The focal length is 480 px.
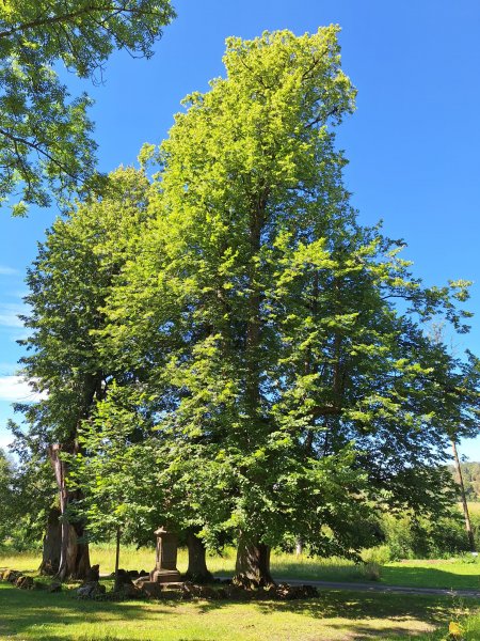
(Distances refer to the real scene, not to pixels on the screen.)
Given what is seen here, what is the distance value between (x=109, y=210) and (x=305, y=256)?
42.9 feet

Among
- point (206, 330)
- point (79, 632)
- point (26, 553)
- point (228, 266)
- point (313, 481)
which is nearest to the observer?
point (79, 632)

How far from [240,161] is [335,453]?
9.57 meters

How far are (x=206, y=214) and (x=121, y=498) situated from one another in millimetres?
8999

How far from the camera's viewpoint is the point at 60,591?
1655cm

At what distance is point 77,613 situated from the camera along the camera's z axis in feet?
39.4

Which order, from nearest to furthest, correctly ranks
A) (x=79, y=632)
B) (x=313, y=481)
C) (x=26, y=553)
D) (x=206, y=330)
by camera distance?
(x=79, y=632) → (x=313, y=481) → (x=206, y=330) → (x=26, y=553)

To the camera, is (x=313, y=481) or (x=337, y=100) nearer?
(x=313, y=481)

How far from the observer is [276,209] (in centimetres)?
1748

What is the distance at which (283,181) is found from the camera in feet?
52.2

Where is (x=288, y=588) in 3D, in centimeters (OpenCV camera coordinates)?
(155, 854, 1543)

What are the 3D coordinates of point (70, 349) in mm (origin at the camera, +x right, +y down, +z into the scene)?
(-7015, 1217, 20031)

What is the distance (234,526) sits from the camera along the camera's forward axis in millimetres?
11992

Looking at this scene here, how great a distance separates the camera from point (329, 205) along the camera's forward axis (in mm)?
16484

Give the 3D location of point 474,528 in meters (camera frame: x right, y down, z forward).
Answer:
(22.64, 20.06, 46.69)

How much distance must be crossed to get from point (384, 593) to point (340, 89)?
63.3 feet

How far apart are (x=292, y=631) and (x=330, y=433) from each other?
5941 mm

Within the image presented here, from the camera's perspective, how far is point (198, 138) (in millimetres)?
17000

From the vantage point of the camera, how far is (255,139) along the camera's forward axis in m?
15.6

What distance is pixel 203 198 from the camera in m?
15.4

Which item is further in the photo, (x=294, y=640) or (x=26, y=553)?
(x=26, y=553)

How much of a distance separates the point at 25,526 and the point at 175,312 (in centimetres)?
1636

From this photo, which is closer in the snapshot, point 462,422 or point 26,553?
point 462,422
